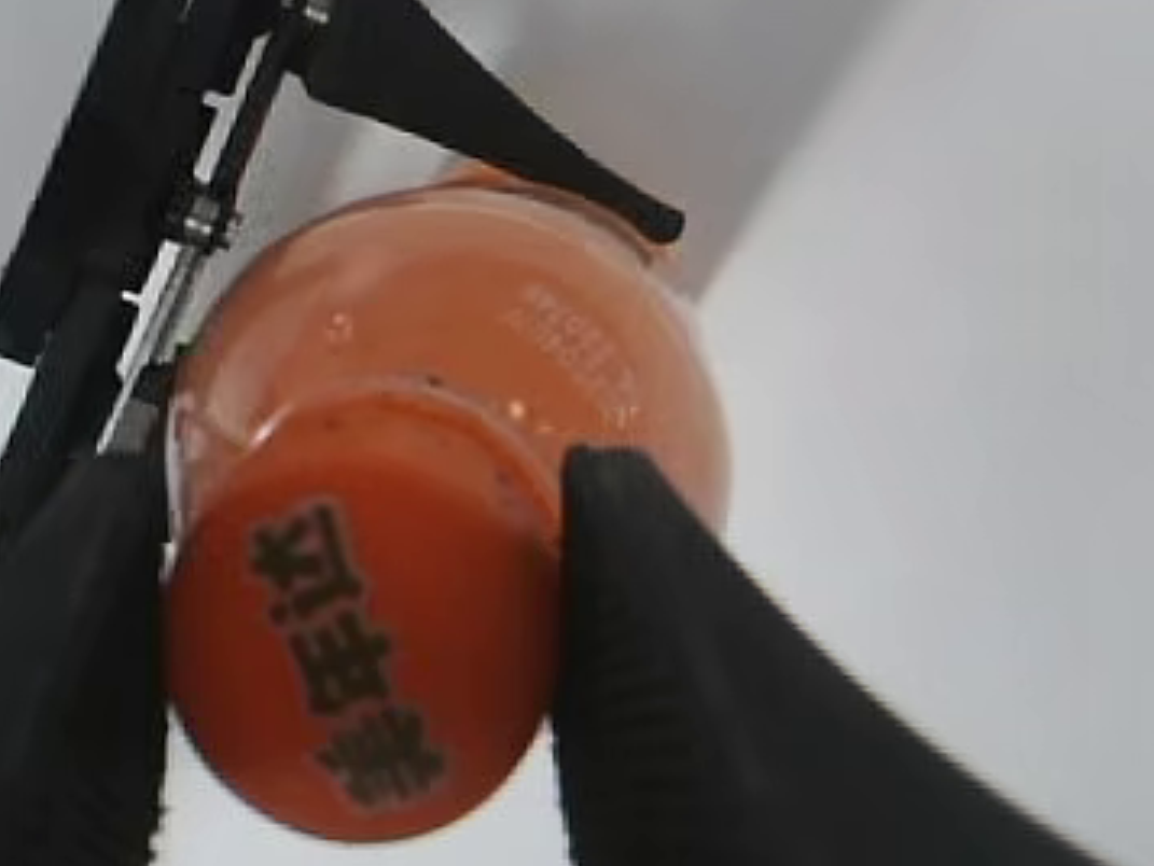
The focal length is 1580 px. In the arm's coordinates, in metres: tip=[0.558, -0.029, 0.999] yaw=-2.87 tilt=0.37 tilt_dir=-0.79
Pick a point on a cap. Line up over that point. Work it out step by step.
Cap: pixel (363, 644)
Going straight down, the gripper lands at: (370, 576)
Gap right in the image ≈ 0.000 m
Gap up in the image ≈ -0.002 m
Image right, in the arm's axes = (cos(yaw), sin(yaw)) = (cos(-2.87), sin(-2.87)) = (-0.963, -0.268)
Image up, in the arm's axes = (-sin(yaw), cos(yaw)) = (0.268, -0.963)
Move = gap right · image right + gap up · image up = 0.000 · (-0.963, -0.268) + (-0.002) · (0.268, -0.963) = (-0.001, 0.002) m
Goal = tip + move = (0.558, -0.029) + (-0.001, 0.002) = (0.557, -0.027) m
Distance to move = √((-0.001)² + 0.002²) = 0.002 m
Lined up before moving (within 0.02 m)? 0.002 < 0.02, so yes
